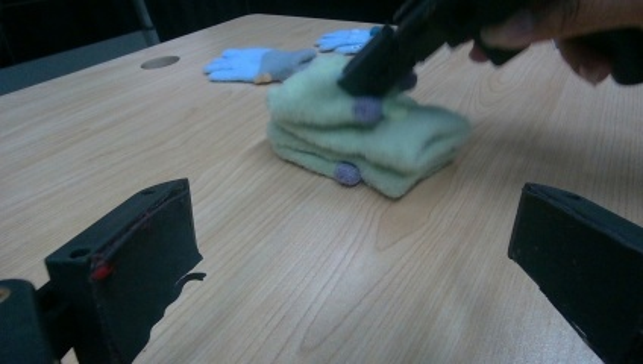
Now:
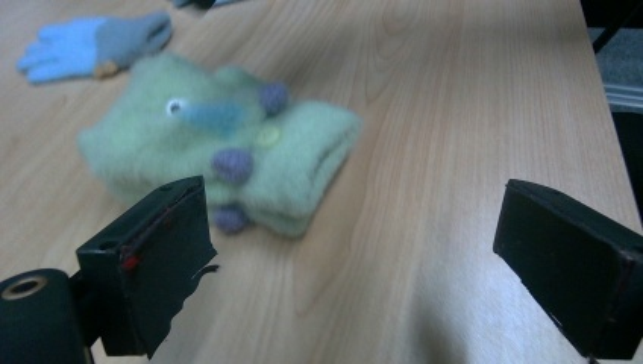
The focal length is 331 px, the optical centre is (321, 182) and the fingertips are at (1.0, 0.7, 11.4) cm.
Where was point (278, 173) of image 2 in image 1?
[399, 135]
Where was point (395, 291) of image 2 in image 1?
[461, 253]
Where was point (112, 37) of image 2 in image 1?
[273, 59]
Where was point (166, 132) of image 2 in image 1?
[324, 86]
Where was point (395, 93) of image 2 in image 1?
[489, 128]
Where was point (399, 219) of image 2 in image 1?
[475, 208]
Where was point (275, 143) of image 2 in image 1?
[400, 116]
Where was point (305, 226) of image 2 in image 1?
[403, 192]
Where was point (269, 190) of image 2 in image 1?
[388, 145]
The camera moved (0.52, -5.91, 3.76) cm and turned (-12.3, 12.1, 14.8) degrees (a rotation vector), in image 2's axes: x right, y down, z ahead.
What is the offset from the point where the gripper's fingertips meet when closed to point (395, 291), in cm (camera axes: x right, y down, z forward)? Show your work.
Same point in image 1: (461, 253)
Lens distortion: small
Corrected for the turn = (461, 253) rotated by (12.3, -12.1, -14.8) degrees = (387, 153)
Shift in y = 153 − 291 = -138 px
Pixels from centre = 153 − 182 = -29 px
Depth = (focal length × move down − pixels from centre × move ahead) / shift = (331 × (-5.91) − (-29) × 3.76) / (-138) = (-1956.21 − (-109.04)) / (-138) = -1847.17 / (-138) = 13.4 cm
Right of the camera = (x − centre x) × depth / focal length = (395 − 321) × 13.4 / 331 = 3.0 cm
Down from the camera = (y − centre y) × depth / focal length = (291 − 182) × 13.4 / 331 = 4.4 cm
Offset = (right, down, depth) − fingertips = (3.0, 4.4, 13.4) − (1.0, 0.7, 11.4) = (2.0, 3.7, 2.0) cm
Between the fingers? no
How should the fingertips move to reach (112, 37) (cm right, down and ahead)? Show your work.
Same point in image 1: (273, 59)
Lens distortion: small
Corrected for the turn = (273, 59) rotated by (12.3, -12.1, -14.8) degrees = (142, -12)
Shift in y = -12 − 37 = -49 px
Pixels from centre = -12 − 182 = -194 px
Depth = (focal length × move down − pixels from centre × move ahead) / shift = (331 × (-5.91) − (-194) × 3.76) / (-49) = (-1956.21 − (-729.44)) / (-49) = -1226.77 / (-49) = 25.0 cm
Right of the camera ≈ -15.9 cm
Down from the camera ≈ -11.2 cm
Offset = (right, down, depth) − fingertips = (-15.9, -11.2, 25.0) − (1.0, 0.7, 11.4) = (-16.9, -11.9, 13.6) cm
Between the fingers? no
